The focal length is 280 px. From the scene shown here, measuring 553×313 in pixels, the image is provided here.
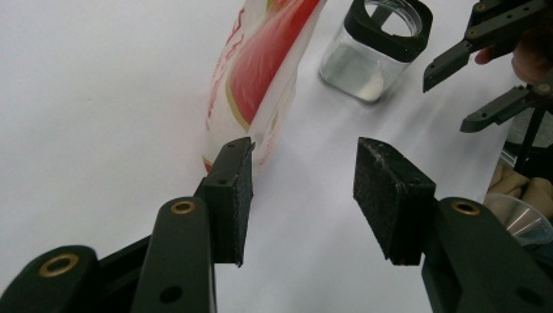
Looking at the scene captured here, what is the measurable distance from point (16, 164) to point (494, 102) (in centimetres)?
33.9

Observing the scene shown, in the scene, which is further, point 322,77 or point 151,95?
point 322,77

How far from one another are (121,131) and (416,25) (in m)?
0.275

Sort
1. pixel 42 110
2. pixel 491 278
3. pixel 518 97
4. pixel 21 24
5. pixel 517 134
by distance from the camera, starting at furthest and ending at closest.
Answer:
pixel 517 134
pixel 21 24
pixel 42 110
pixel 518 97
pixel 491 278

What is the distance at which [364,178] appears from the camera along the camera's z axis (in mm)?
98

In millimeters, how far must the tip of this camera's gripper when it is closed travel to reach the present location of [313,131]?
173

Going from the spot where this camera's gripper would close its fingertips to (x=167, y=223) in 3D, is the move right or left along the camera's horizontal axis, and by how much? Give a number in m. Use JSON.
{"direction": "left", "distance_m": 0.035}

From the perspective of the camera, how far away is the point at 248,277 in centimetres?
21.2

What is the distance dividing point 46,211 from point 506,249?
252 millimetres

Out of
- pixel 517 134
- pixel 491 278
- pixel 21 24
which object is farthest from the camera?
pixel 517 134

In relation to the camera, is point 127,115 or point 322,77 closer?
point 127,115

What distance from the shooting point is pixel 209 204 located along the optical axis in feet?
0.252

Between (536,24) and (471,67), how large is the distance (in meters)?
0.190

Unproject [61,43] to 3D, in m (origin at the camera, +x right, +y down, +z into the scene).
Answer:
(-0.192, -0.101, 0.251)

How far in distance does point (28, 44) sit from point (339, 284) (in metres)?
0.334

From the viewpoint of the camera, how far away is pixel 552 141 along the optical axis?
1.280 meters

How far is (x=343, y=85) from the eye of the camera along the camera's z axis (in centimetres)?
29.5

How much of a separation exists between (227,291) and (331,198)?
0.116 m

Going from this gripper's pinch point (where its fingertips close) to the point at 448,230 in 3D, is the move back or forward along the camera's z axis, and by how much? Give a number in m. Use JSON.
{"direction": "back", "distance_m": 0.048}

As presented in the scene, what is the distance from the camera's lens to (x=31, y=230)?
0.191 metres

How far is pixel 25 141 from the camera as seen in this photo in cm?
21.2

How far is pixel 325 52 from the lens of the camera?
0.297m

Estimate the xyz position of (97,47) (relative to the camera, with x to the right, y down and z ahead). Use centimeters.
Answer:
(-16.5, -10.0, 25.8)

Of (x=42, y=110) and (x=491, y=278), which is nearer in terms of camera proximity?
(x=491, y=278)

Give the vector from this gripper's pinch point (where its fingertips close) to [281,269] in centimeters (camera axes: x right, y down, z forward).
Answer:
(-0.6, 8.6, 10.9)

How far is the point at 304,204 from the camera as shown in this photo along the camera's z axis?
0.248 meters

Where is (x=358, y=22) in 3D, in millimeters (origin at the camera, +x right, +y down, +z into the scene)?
(68, -111, 234)
